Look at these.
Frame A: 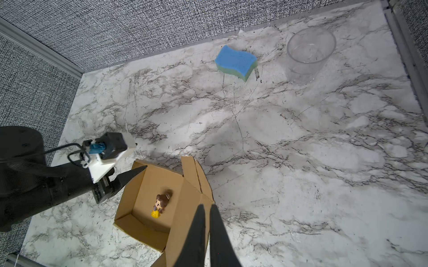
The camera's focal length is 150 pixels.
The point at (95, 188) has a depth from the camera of 277 millimetres.
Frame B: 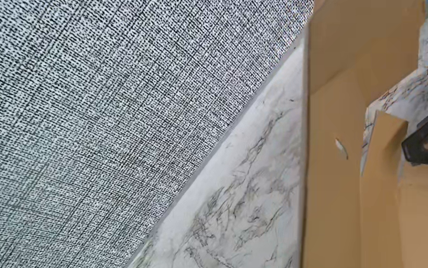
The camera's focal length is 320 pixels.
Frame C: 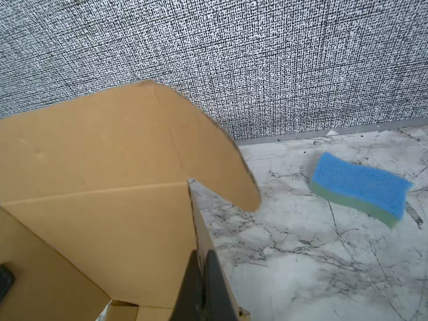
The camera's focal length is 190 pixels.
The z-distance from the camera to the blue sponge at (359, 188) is 281 millimetres.
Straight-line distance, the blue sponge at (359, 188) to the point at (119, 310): 332 millimetres.
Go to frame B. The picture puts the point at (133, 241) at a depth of 624 millimetres.
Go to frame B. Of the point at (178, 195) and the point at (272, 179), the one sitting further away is the point at (178, 195).
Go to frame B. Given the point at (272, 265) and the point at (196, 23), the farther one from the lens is the point at (196, 23).
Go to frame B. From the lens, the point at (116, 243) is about 616 millimetres away.
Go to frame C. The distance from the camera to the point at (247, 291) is 261 millimetres.
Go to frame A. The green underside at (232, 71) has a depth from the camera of 424 millimetres.
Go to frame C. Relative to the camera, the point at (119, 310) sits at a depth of 211 millimetres.
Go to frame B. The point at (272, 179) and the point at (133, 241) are 318 millimetres apart.
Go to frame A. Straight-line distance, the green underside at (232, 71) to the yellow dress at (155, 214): 410 millimetres.
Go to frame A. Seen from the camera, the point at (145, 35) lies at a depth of 571 millimetres.
